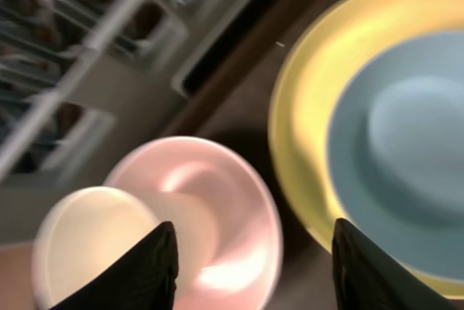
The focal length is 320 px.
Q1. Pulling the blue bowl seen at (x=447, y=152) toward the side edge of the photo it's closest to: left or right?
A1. right

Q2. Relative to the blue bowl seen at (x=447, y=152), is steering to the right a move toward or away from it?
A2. toward

